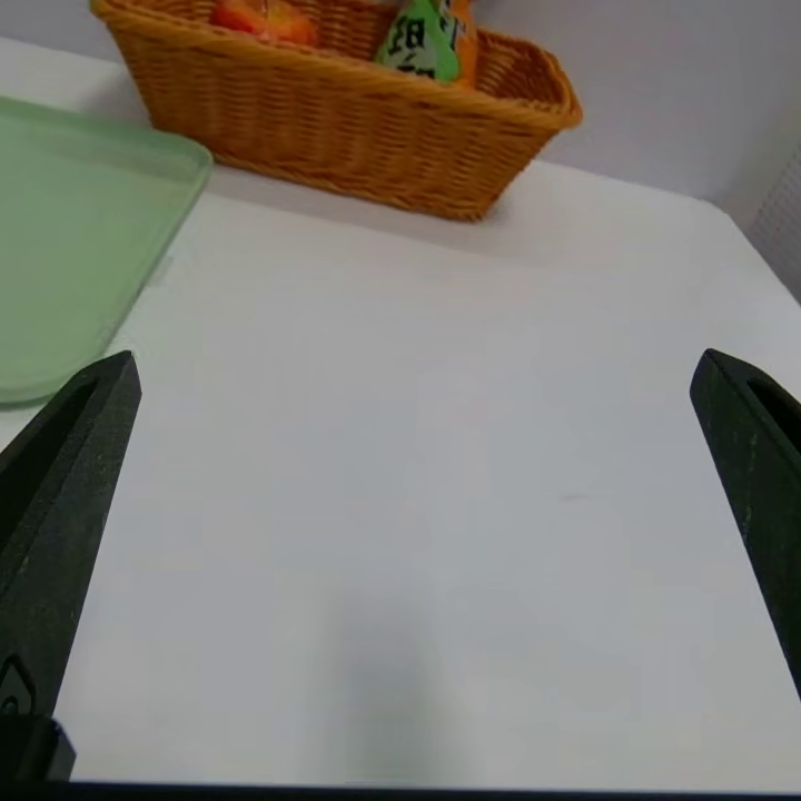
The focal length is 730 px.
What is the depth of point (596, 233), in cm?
51.7
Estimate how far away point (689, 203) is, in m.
0.610
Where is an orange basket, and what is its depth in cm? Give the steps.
Pixel: (346, 111)
Opposite edges: (114, 38), (546, 142)
Apparent size = √((546 − 114)² + (142 − 38)²) = 444 px
Actual size ≈ 25.3 cm
Depth = focal length × actual size ÷ apparent size = 730 × 25.3 ÷ 444 = 41.6 cm
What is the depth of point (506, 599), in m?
0.241
